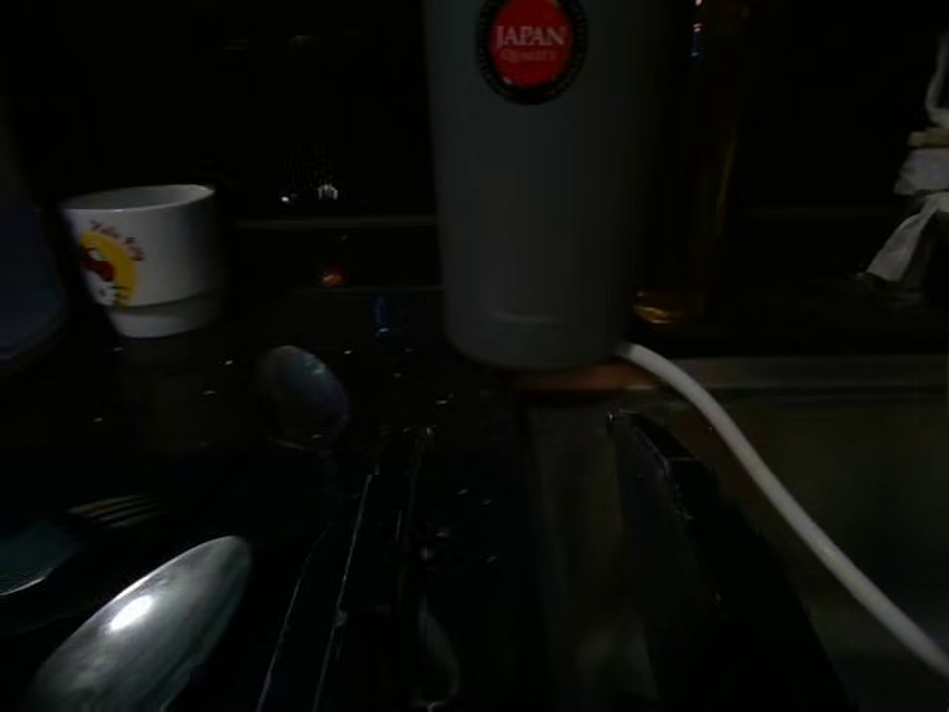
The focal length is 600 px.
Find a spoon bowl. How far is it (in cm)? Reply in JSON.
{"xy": [141, 632], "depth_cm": 15.1}
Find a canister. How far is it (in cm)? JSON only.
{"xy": [541, 180], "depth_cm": 27.5}
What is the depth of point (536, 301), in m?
0.302
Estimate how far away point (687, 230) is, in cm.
34.4
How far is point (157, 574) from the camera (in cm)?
16.3
